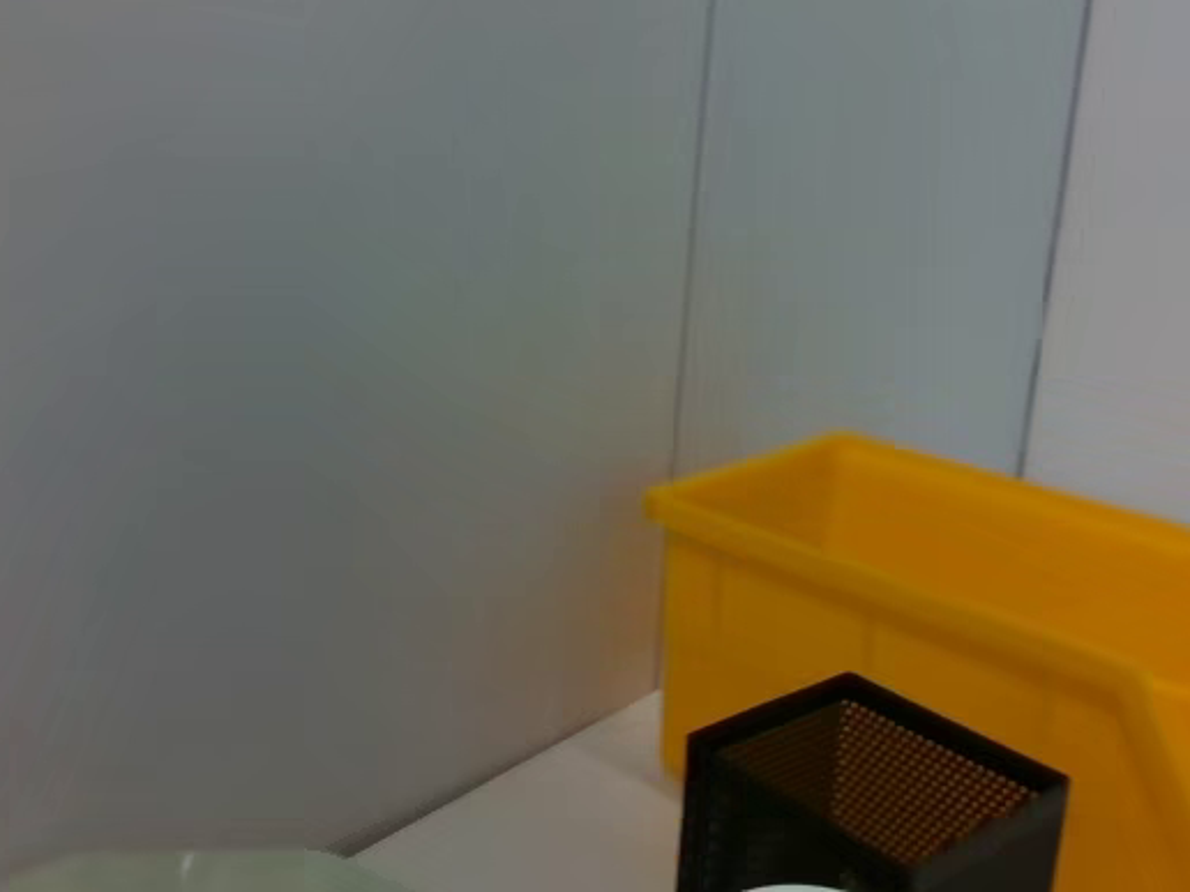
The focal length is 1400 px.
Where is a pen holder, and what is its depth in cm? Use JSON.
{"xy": [865, 800], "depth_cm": 42.6}
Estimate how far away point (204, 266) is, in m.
0.42
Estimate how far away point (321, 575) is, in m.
0.48
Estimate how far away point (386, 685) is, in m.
0.52
